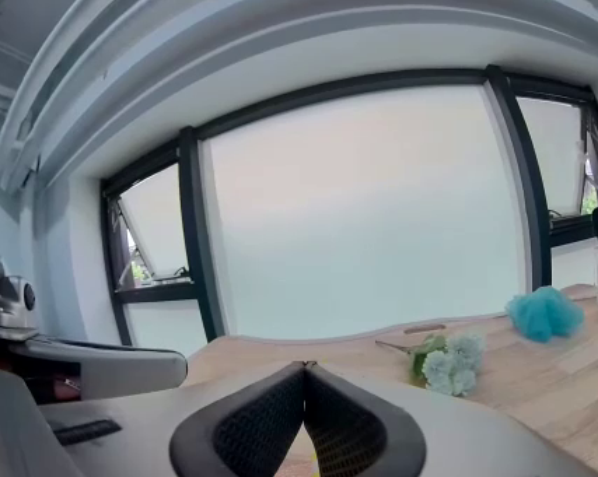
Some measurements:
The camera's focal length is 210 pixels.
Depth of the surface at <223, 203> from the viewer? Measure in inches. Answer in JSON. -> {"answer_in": 42.6}
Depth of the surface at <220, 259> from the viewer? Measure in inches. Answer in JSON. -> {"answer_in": 42.2}
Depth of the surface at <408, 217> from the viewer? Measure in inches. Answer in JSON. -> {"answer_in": 33.7}
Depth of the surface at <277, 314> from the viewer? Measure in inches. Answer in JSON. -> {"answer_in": 38.9}
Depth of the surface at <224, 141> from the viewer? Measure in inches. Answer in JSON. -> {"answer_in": 42.8}
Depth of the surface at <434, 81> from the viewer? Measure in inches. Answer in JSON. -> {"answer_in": 31.7}
